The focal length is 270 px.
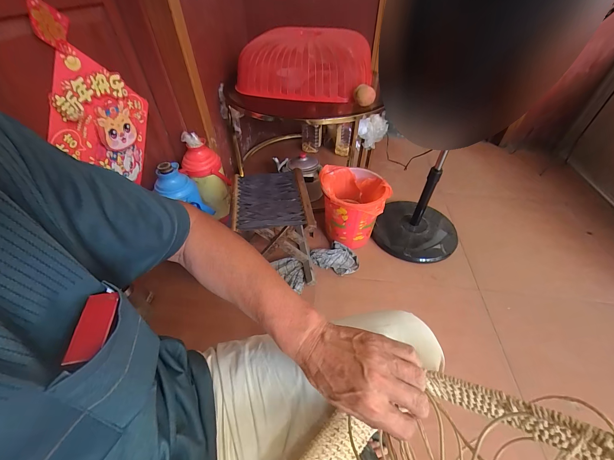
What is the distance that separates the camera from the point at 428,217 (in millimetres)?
1214

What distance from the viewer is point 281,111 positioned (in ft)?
3.672

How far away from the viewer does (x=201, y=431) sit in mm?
318

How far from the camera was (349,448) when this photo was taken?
37.3 centimetres

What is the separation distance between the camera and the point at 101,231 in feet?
0.804

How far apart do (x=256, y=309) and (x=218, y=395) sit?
0.479 ft

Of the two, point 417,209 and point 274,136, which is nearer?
point 417,209

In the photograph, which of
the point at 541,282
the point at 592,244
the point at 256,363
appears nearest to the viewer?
the point at 256,363

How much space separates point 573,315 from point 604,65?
139.7 centimetres

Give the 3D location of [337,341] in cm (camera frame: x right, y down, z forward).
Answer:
(3.5, 12.8, 30.6)

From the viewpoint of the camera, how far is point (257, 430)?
35.4cm

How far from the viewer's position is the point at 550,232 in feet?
4.005

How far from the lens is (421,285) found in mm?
981

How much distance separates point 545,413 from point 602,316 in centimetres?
102.7

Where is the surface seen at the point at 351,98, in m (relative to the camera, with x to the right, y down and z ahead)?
(0.181, -0.531, 1.074)

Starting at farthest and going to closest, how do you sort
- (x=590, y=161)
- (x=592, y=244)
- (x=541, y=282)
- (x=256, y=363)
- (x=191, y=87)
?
1. (x=590, y=161)
2. (x=592, y=244)
3. (x=541, y=282)
4. (x=191, y=87)
5. (x=256, y=363)

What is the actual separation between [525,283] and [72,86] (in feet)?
5.130

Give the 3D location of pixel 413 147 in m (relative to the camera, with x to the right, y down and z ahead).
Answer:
(0.581, -0.451, 1.458)

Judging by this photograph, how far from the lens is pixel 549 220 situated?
4.180ft

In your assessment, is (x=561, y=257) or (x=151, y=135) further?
(x=561, y=257)

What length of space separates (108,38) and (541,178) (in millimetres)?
2046

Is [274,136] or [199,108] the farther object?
[274,136]

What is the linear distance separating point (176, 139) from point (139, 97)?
0.170 m
